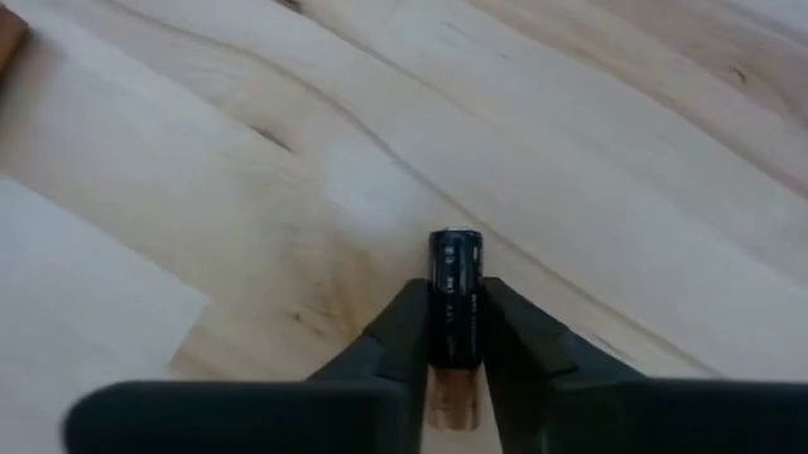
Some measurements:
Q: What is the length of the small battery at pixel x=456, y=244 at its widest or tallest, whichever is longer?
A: It's 32 mm long.
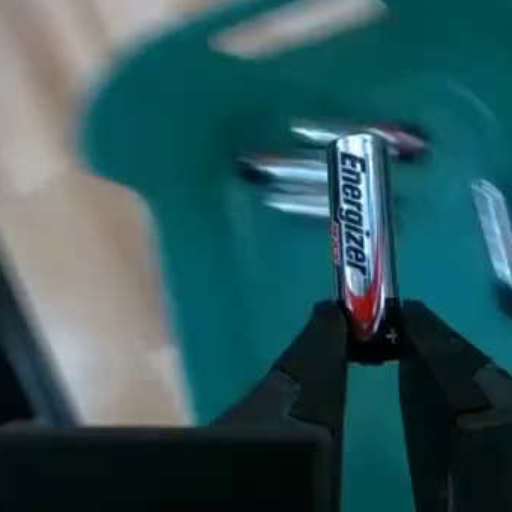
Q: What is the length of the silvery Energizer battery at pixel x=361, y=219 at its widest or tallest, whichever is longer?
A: It's 47 mm long.
